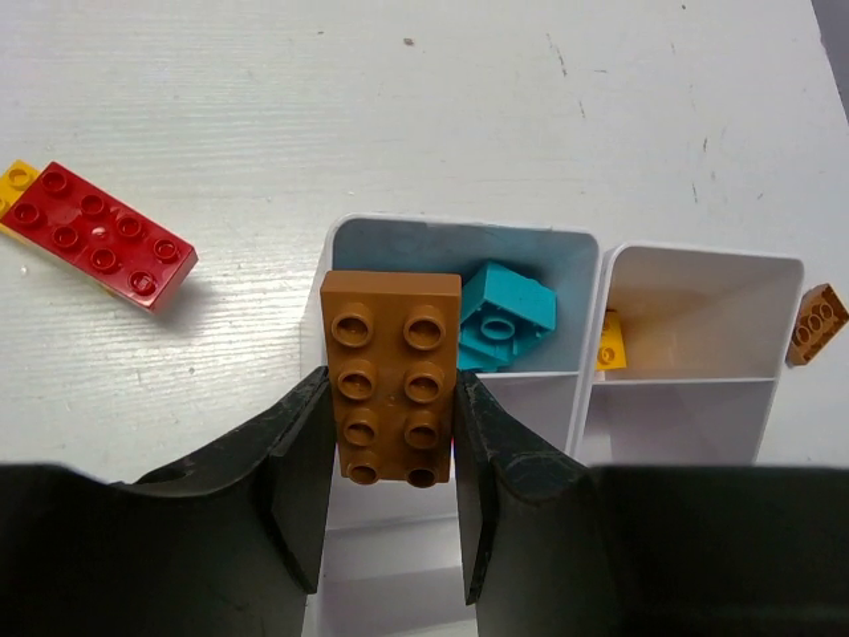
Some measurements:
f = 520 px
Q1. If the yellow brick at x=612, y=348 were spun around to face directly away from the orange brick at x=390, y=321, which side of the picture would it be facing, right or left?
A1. Right

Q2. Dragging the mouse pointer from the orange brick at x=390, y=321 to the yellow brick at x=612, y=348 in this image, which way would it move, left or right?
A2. Right

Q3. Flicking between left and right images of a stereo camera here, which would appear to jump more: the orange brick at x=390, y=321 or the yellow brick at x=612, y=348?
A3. The orange brick

